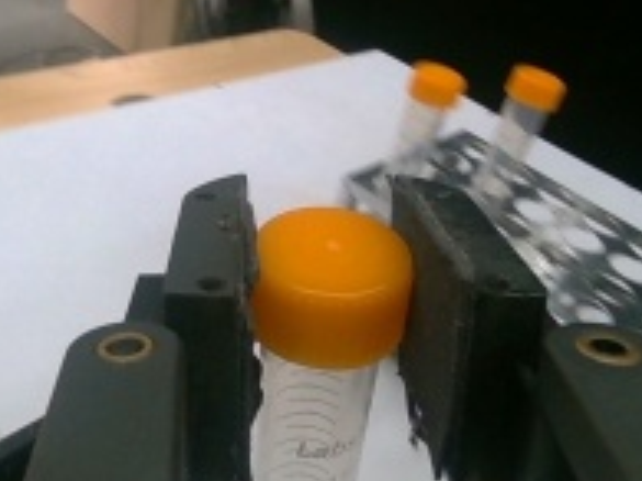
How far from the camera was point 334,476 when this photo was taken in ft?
0.384

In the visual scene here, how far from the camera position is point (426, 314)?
0.307 ft

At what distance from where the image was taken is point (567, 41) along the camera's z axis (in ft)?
3.829

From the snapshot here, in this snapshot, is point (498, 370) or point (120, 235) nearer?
point (498, 370)

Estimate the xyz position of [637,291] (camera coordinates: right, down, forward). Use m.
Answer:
(0.125, 0.020, 0.300)

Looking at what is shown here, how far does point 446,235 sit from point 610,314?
215 mm

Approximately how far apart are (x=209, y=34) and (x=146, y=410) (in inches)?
77.32

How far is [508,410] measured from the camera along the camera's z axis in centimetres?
8.4

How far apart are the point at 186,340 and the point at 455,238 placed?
3.6 cm

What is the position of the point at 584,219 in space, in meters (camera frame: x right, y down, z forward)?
(0.119, -0.010, 0.339)

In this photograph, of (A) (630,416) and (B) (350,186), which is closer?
(A) (630,416)

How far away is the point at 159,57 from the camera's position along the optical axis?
0.596m

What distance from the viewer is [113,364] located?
2.70 inches

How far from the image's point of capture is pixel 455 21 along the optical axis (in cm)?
131.4

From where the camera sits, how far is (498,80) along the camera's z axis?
1286 millimetres

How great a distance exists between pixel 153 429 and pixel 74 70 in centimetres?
53.6

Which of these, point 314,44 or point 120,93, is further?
point 314,44

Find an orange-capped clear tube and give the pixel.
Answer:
(324, 377)
